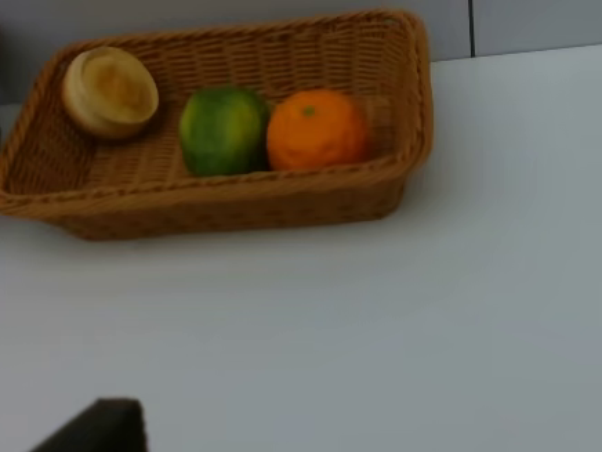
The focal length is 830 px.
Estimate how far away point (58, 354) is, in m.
0.532
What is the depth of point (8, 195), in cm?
55.1
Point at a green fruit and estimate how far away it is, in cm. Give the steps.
Pixel: (224, 125)
Opposite edges: (179, 133), (265, 128)
Size in the image = √((265 − 179)² + (133 − 128)²) = 86 px
True size ≈ 5.9 cm
Distance from the camera = focal length × true size / size in the image = 830 × 5.9 / 86 = 56.9 cm
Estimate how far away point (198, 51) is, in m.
0.668
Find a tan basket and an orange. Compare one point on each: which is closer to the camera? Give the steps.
Tan basket: at (61, 177), depth ≈ 62.3 cm
Orange: at (318, 129), depth ≈ 55.9 cm
Depths: 55.9 < 62.3
Answer: orange
